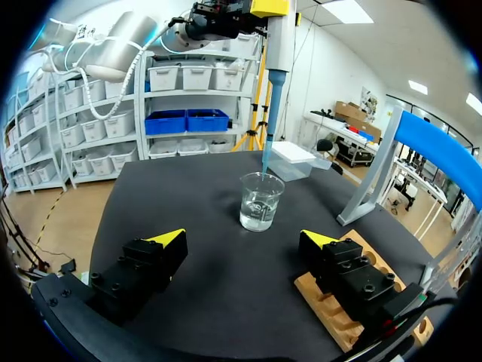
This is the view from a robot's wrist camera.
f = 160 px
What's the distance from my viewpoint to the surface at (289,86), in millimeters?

2149 millimeters

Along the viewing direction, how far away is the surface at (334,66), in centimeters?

219.5 centimeters

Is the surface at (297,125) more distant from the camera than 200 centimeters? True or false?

true

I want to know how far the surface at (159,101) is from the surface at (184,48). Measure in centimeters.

184.5 centimeters

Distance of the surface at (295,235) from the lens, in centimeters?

25.6 centimeters

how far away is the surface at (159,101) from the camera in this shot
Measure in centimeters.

164.7 centimeters

